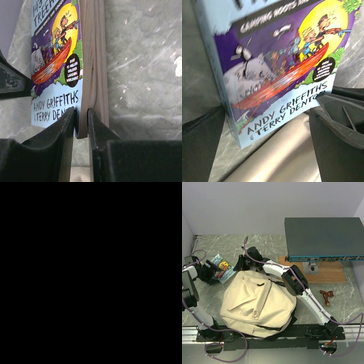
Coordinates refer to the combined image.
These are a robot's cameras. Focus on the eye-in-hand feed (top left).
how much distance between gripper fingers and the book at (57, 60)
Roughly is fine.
0.06 m.

